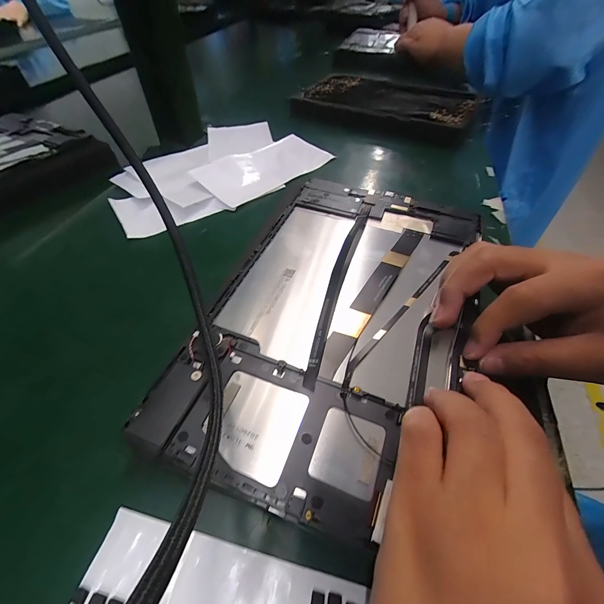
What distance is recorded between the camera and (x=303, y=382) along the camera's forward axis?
0.155 meters

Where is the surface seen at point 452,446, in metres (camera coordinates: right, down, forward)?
(0.050, 0.048, 0.102)

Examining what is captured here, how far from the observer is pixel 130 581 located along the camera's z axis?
0.408 ft

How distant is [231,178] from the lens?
315 millimetres

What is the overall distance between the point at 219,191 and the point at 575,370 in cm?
29.6

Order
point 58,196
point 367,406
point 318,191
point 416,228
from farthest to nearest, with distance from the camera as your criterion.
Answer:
point 58,196 > point 318,191 > point 416,228 > point 367,406

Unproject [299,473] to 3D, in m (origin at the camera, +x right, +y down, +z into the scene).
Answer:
(-0.001, 0.073, 0.130)

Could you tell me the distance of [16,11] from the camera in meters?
0.913

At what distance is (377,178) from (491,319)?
0.763ft

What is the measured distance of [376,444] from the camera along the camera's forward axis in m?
0.138

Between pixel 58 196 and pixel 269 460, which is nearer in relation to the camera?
pixel 269 460

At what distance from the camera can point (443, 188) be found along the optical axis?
1.048 feet

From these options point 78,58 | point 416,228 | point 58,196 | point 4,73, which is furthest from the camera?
point 78,58

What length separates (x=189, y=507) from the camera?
0.270ft

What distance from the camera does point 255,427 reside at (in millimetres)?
142

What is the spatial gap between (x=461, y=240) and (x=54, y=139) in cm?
44.2

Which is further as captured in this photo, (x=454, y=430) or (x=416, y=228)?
(x=416, y=228)

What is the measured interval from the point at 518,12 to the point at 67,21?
1364 mm

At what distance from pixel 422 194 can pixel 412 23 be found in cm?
58.3

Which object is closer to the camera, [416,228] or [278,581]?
[278,581]

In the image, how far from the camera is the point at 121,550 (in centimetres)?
13.0

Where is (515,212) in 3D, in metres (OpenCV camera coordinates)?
(0.466, -0.196, 0.665)

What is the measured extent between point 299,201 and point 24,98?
693 mm
